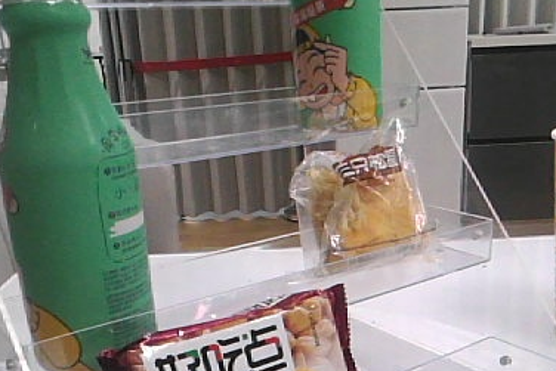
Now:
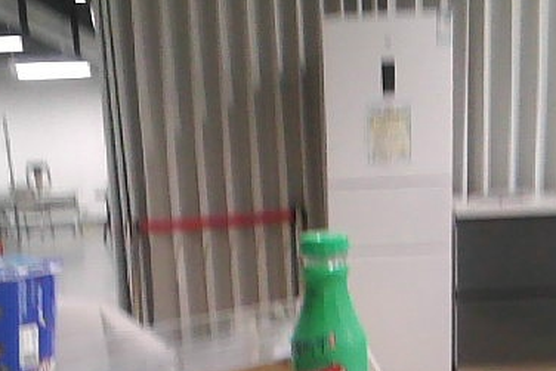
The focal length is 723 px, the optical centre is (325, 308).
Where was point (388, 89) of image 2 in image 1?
out of view
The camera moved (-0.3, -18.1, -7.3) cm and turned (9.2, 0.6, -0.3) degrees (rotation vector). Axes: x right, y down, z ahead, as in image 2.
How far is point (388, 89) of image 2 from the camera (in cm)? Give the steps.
Same point in image 1: out of view, so can't triangulate
Estimated depth: about 351.2 cm
